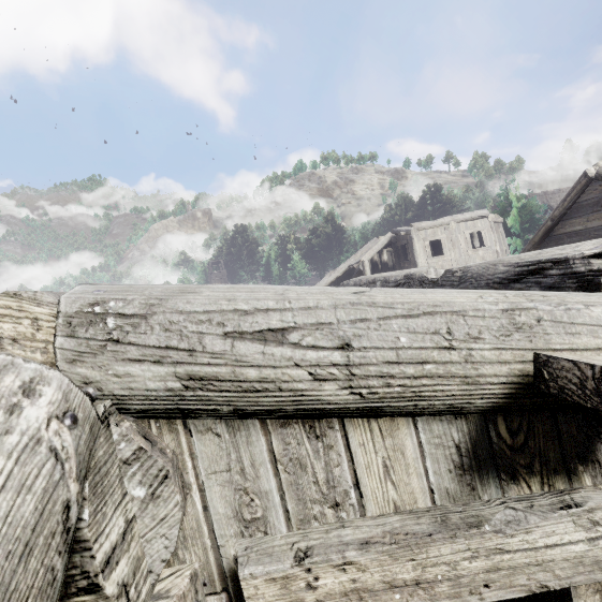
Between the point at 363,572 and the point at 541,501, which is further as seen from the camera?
the point at 541,501

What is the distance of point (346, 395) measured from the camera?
1.00m

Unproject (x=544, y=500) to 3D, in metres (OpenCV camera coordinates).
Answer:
(0.77, 0.64, 1.11)

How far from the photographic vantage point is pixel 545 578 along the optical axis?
1043 mm

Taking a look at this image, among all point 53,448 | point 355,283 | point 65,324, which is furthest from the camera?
point 355,283

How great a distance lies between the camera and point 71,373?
35.5 inches

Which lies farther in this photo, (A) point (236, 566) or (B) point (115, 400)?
(A) point (236, 566)

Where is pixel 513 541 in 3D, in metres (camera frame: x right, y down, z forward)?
(0.62, 0.71, 1.02)

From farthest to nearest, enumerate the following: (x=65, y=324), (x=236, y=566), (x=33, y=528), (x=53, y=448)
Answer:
(x=236, y=566)
(x=65, y=324)
(x=53, y=448)
(x=33, y=528)

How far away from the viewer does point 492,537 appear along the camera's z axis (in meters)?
1.01

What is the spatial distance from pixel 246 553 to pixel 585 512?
1030 millimetres

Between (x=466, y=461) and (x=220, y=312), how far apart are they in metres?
0.92

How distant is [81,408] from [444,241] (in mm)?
20831

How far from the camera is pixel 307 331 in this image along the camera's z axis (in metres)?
1.00

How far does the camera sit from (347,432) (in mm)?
1087

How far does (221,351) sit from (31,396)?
0.43 meters

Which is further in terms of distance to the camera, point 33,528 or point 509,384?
point 509,384

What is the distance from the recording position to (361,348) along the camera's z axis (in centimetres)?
100

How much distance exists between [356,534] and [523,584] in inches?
20.2

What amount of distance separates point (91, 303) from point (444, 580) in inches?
50.9

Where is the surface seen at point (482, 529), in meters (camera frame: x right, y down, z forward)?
(0.52, 0.66, 1.01)

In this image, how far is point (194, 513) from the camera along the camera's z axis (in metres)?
1.02

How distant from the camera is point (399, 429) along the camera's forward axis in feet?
3.64
